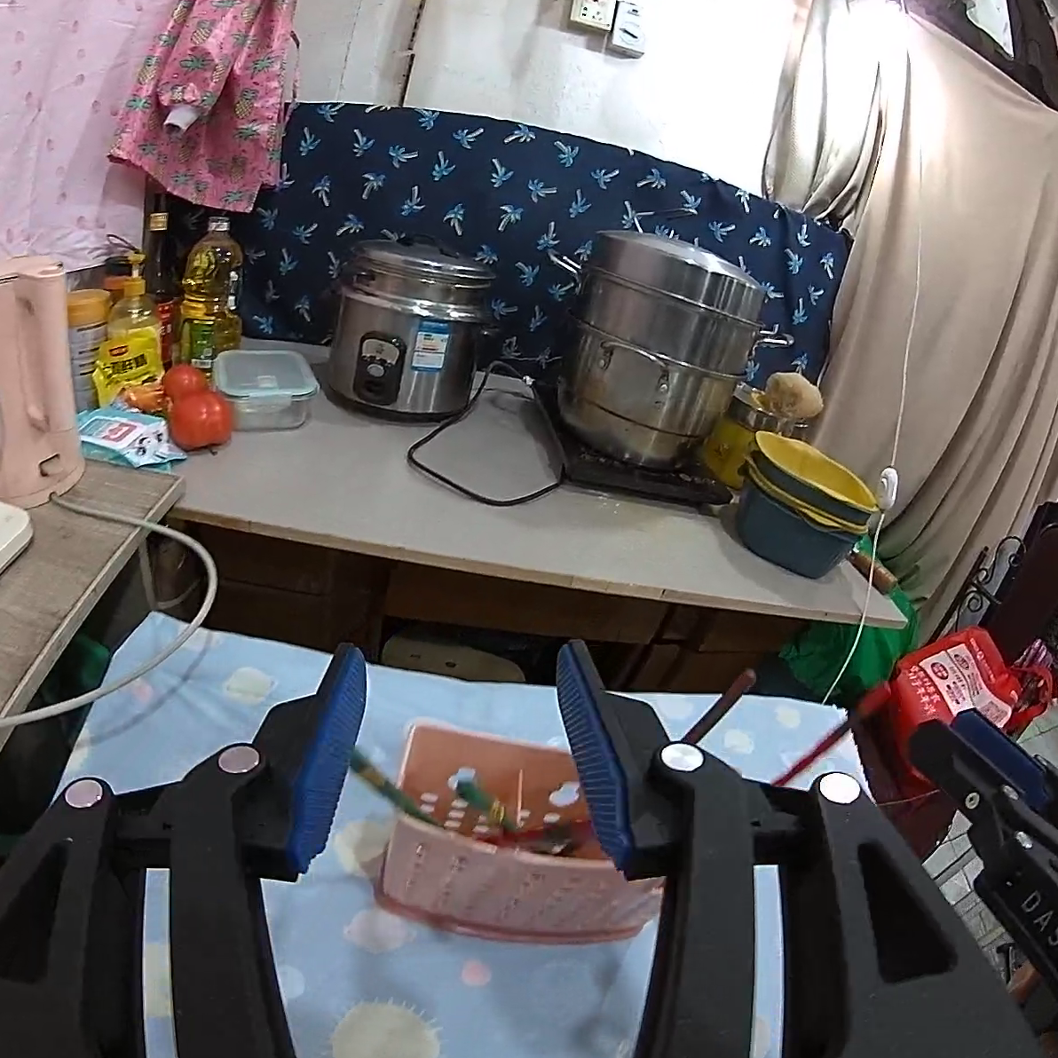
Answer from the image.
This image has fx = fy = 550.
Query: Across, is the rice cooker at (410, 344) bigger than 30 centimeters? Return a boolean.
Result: False
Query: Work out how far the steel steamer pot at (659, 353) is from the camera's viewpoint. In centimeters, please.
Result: Around 67.5 centimeters
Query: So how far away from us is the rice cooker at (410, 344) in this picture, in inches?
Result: Around 29.8 inches
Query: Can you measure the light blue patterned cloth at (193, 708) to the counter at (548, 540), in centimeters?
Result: Around 43.1 centimeters
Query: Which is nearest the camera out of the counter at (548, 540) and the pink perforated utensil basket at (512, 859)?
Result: The pink perforated utensil basket
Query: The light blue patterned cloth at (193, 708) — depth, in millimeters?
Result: Around 380 millimeters
